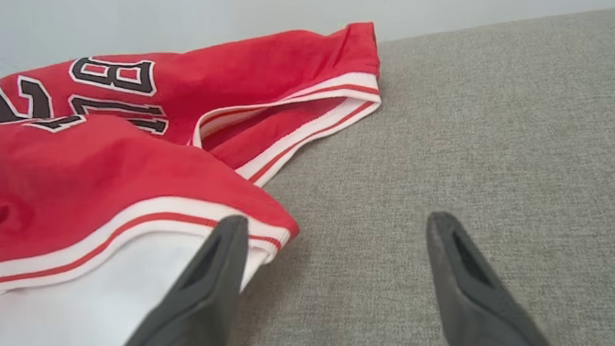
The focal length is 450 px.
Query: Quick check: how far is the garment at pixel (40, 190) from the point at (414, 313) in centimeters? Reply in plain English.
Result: Straight line: 18.1 cm.
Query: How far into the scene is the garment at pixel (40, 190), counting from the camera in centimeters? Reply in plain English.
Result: Around 22.1 cm.
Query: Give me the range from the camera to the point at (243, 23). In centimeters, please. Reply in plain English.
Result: Somewhere near 58.7 cm.
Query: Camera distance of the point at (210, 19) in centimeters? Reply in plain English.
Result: Roughly 59.6 cm from the viewpoint.
